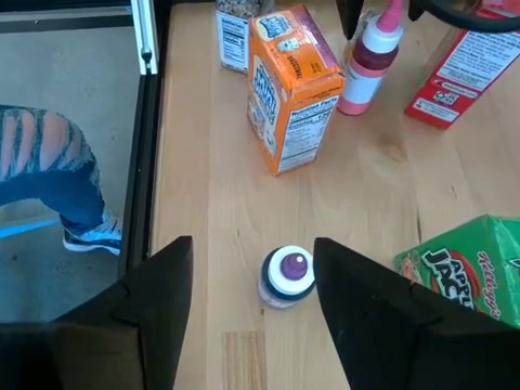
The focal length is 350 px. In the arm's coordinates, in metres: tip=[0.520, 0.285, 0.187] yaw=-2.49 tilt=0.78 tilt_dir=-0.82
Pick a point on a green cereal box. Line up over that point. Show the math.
Green cereal box: at (496, 264)
Spot straight below the gripper: (258, 311)
Gap right in the image ≈ 0.122 m
Gap up in the image ≈ 0.011 m
Image right, in the arm's axes = (cos(yaw), sin(yaw)) = (cos(-2.49), sin(-2.49)) = (-0.795, -0.606)
Image up, in the arm's axes = (-sin(yaw), cos(yaw)) = (0.606, -0.795)
Move = gap right · image right + gap up · image up = 0.122 · (-0.795, -0.606) + 0.011 · (0.606, -0.795) = (-0.090, -0.083) m
Target = tip + move = (0.520, 0.285) + (-0.090, -0.083) = (0.430, 0.202) m
Length of the move = √((-0.090)² + (-0.083)²) = 0.122 m
Already lined up (within 0.02 m)? 0.122 ≥ 0.02, so no
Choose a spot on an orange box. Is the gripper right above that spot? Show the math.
Orange box: at (296, 80)
Spot straight below the gripper: (258, 311)
Gap right in the image ≈ 0.027 m
Gap up in the image ≈ 0.125 m
Image right, in the arm's axes = (cos(yaw), sin(yaw)) = (cos(-2.49), sin(-2.49)) = (-0.795, -0.606)
Image up, in the arm's axes = (-sin(yaw), cos(yaw)) = (0.606, -0.795)
Move = gap right · image right + gap up · image up = 0.027 · (-0.795, -0.606) + 0.125 · (0.606, -0.795) = (0.054, -0.116) m
Target = tip + move = (0.520, 0.285) + (0.054, -0.116) = (0.574, 0.169) m
Length of the move = √(0.054² + (-0.116)²) = 0.128 m
Lined up (within 0.02 m)? 0.128 ≥ 0.02, so no
